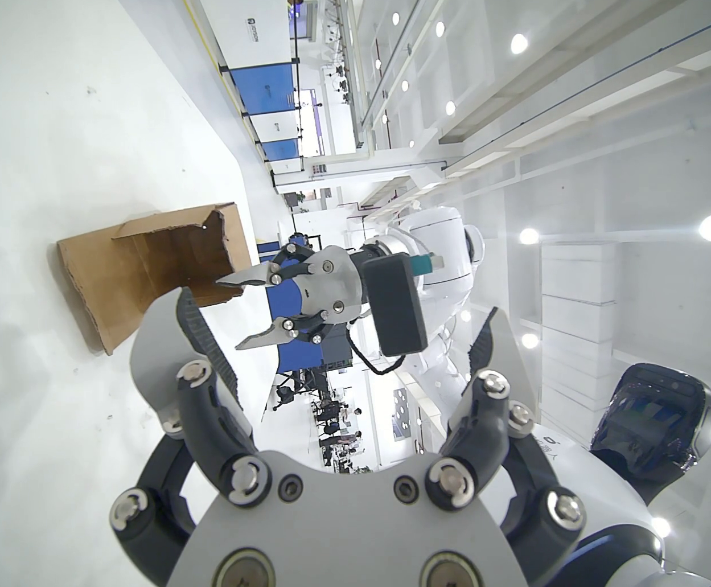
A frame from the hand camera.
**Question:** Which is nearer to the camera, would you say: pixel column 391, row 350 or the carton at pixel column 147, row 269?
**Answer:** pixel column 391, row 350

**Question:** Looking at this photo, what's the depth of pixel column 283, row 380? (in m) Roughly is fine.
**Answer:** 3.63 m

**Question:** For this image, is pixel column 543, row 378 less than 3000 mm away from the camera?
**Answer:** no

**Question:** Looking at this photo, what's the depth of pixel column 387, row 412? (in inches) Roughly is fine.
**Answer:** 271 in

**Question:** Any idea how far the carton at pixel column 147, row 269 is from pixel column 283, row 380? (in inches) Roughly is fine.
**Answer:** 145 in

